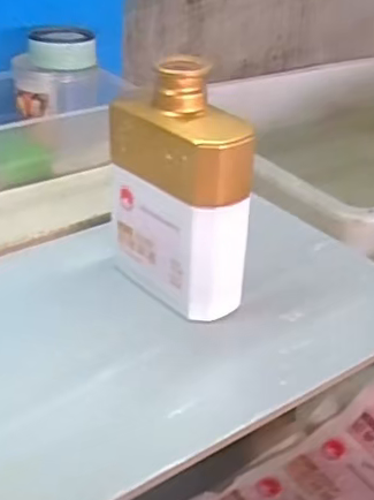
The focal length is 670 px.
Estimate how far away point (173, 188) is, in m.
0.438
